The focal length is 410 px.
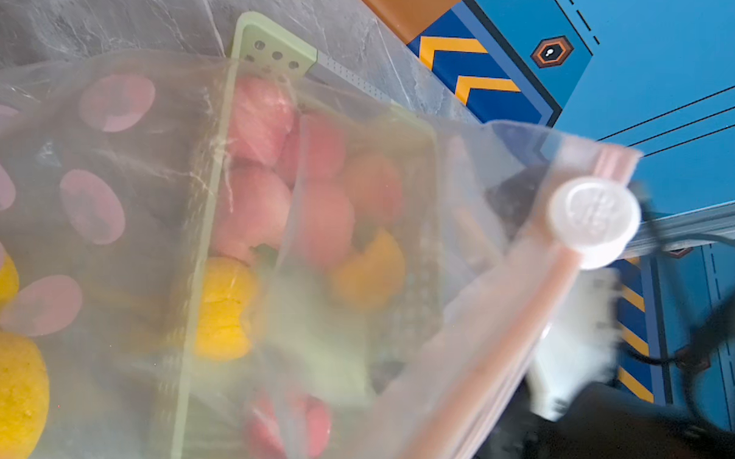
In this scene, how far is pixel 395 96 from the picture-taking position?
51.8 centimetres

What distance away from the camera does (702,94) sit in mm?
619

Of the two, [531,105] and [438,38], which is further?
[531,105]

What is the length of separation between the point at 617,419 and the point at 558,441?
0.89 inches

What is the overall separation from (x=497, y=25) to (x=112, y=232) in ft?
1.685

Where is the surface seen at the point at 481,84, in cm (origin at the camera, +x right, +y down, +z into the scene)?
(16.0, -19.5, 64.5)

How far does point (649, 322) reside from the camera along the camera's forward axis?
81.1cm

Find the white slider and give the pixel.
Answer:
[595,222]

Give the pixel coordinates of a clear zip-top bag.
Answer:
[360, 296]

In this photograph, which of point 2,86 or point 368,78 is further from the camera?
point 368,78

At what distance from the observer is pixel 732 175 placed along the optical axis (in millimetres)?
731

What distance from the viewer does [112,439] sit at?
0.748ft

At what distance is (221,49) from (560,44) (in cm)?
43.6

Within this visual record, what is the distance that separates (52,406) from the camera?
0.211 metres

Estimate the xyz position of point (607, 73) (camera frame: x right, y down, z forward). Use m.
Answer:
(0.309, -0.189, 0.607)

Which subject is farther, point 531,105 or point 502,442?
point 531,105

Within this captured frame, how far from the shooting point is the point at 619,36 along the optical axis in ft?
1.845

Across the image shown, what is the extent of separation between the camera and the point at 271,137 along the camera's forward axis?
0.985 ft

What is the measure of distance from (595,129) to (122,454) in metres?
0.729
